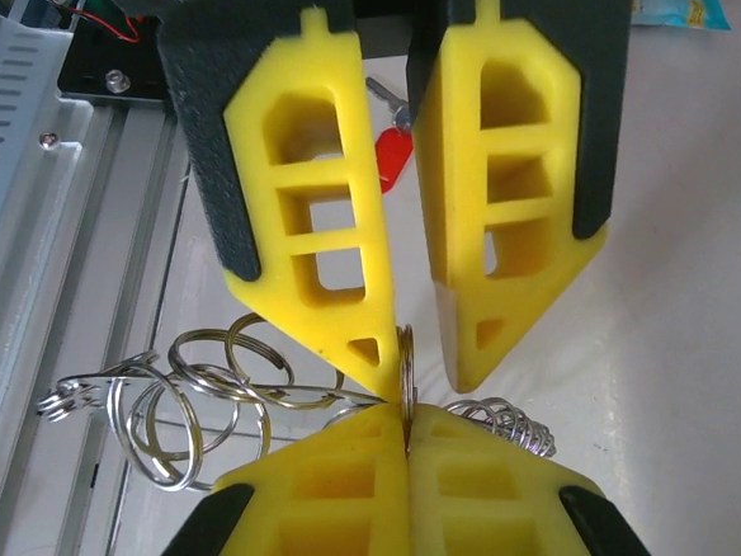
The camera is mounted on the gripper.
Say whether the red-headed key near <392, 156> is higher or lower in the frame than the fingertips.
Higher.
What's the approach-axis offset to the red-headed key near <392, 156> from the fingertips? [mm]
224
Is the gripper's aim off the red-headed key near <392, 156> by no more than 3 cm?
Yes.
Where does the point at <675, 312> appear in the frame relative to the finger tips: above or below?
Above.
